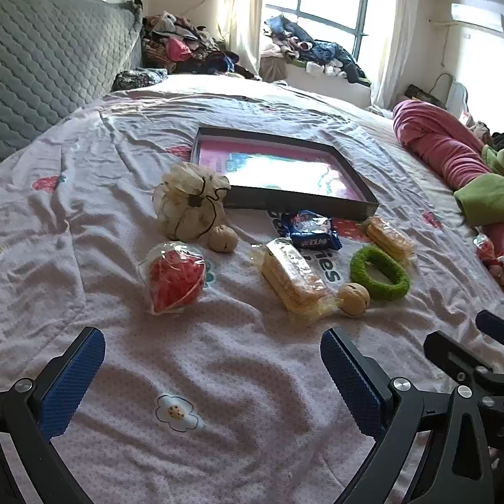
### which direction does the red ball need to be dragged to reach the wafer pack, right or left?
right

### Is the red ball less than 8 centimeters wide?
yep

